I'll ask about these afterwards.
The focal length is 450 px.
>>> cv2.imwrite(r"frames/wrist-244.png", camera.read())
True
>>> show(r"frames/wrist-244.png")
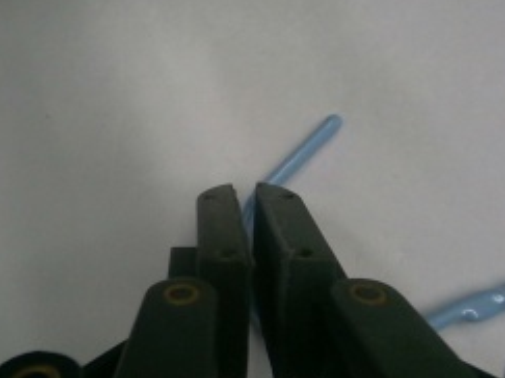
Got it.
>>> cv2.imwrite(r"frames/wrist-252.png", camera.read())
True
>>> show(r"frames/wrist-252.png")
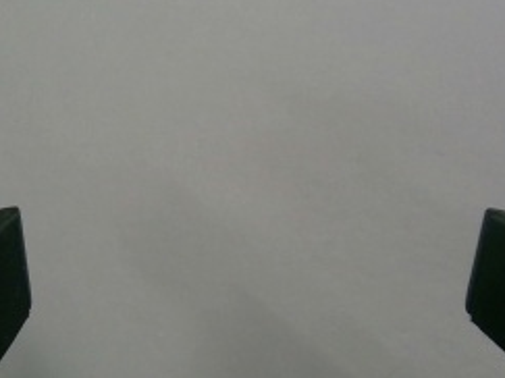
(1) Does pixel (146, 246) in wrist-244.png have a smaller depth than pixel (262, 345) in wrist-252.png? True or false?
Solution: True.
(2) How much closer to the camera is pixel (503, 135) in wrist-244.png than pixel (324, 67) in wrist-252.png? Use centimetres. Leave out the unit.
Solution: 11.3
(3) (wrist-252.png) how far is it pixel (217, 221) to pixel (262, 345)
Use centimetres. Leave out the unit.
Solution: 5.5
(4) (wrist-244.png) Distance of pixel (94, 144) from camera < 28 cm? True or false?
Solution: True.
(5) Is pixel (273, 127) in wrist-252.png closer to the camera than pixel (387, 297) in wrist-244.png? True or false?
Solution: False.
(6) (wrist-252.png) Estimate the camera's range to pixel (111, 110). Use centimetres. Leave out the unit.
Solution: 23.0
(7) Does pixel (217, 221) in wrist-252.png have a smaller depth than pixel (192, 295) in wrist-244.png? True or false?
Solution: False.
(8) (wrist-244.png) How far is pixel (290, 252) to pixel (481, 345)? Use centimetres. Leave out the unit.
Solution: 6.0
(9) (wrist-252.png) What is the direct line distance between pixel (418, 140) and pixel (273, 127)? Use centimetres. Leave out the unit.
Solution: 6.5
